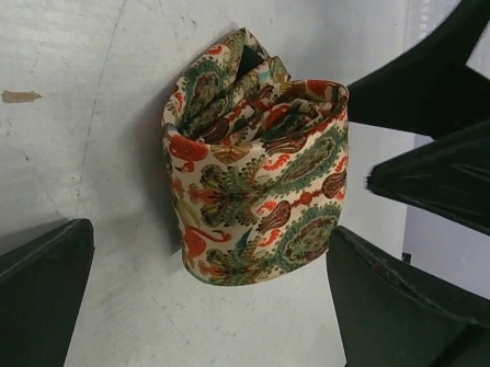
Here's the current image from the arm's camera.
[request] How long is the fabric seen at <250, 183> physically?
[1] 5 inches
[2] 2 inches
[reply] 1
